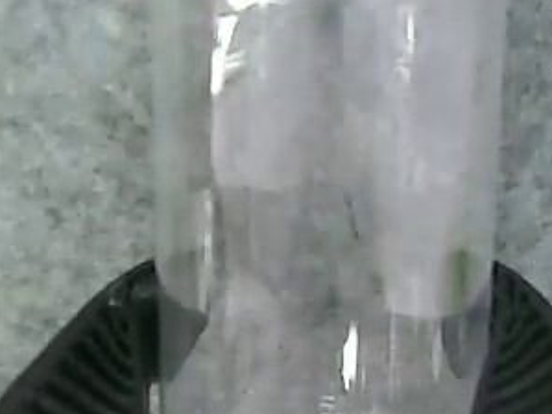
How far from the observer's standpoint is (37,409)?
0.098 meters

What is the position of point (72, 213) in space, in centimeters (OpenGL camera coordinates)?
(-2.9, -0.1, -12.6)

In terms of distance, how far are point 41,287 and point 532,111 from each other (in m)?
0.077

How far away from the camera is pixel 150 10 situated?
11.8 centimetres

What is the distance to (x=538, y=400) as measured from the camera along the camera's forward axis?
9.9cm

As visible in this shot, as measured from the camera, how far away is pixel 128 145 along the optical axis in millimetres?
123

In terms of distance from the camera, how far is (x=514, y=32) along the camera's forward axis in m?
0.119

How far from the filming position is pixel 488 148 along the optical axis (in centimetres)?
11.6

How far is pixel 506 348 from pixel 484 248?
0.052ft

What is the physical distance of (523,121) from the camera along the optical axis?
0.122 m

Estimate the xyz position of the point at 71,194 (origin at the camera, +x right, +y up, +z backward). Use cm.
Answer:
(-3.0, 0.2, -12.5)

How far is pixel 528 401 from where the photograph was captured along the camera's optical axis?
0.099 meters

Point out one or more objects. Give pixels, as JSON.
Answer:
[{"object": "topless clear bottle", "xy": [329, 124]}]

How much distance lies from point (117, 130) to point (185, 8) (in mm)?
21
